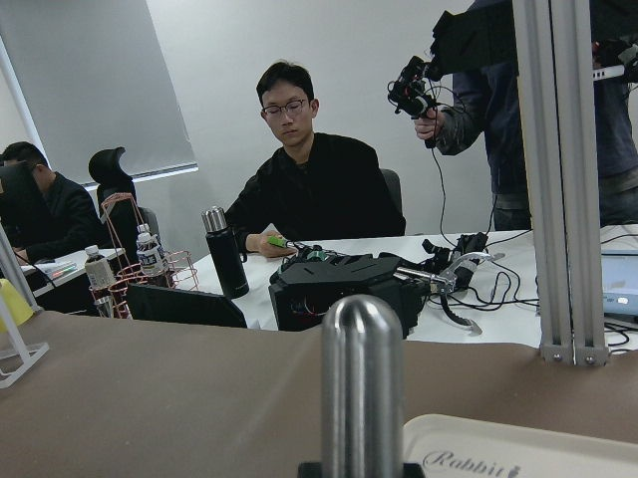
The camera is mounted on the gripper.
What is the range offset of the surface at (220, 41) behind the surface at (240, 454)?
Around 229.5 cm.

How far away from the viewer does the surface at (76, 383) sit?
Around 75.8 cm.

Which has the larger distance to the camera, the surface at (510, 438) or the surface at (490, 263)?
The surface at (490, 263).

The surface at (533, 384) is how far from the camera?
Around 51.2 cm.

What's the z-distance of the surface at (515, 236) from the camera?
Around 120.9 cm.

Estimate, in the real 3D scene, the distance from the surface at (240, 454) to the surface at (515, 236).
Around 95.0 cm.

